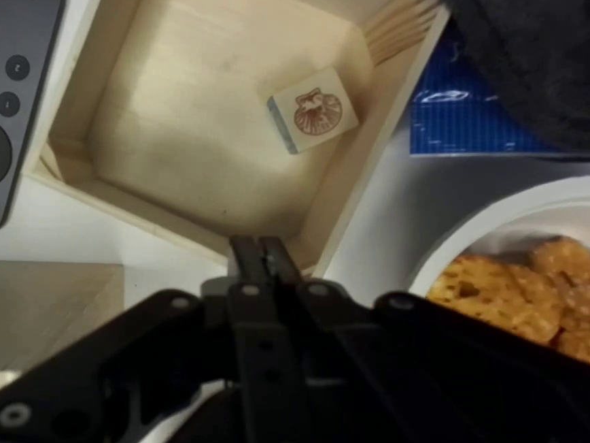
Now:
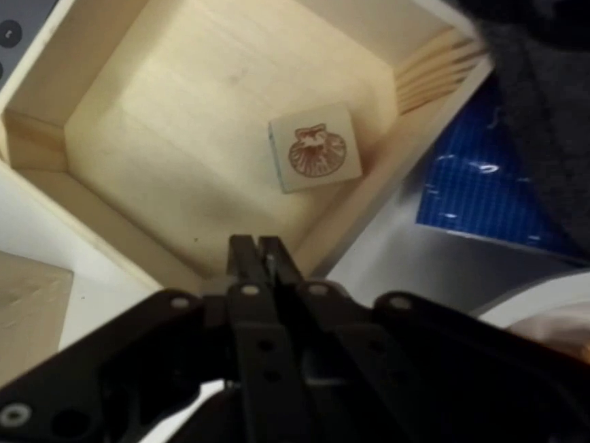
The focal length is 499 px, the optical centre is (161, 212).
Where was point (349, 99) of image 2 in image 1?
[332, 62]
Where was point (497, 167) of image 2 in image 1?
[467, 93]
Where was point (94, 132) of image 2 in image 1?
[113, 138]
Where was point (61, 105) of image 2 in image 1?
[83, 120]
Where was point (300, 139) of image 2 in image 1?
[300, 105]
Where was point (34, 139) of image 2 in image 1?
[71, 156]
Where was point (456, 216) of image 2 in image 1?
[442, 141]
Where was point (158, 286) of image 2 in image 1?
[214, 254]
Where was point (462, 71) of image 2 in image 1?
[427, 21]
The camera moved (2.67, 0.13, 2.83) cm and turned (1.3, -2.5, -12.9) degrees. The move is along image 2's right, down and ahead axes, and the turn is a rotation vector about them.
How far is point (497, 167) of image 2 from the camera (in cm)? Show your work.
Match in image 1: (467, 93)
Lens distortion: small
Corrected for the turn = (467, 93) rotated by (-1.3, 2.5, 12.9) degrees = (515, 177)
Parallax in x = 515 − 497 = 18 px
Pixels from centre = 515 − 161 = 354 px
Depth = (focal length × move right − pixels from centre × move ahead) ÷ parallax = (499 × 2.67 − 354 × 2.83) ÷ 18 = (1332.33 − 1001.82) ÷ 18 = 330.51 ÷ 18 = 18.4 cm
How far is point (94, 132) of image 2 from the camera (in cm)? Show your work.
Match in image 1: (113, 138)
Lens distortion: small
Corrected for the turn = (113, 138) rotated by (-1.3, 2.5, 12.9) degrees = (151, 143)
Parallax in x = 151 − 94 = 57 px
Pixels from centre = 151 − 161 = -10 px
Depth = (focal length × move right − pixels from centre × move ahead) ÷ parallax = (499 × 2.67 − (-10) × 2.83) ÷ 57 = (1332.33 − (-28.3)) ÷ 57 = 1360.63 ÷ 57 = 23.9 cm
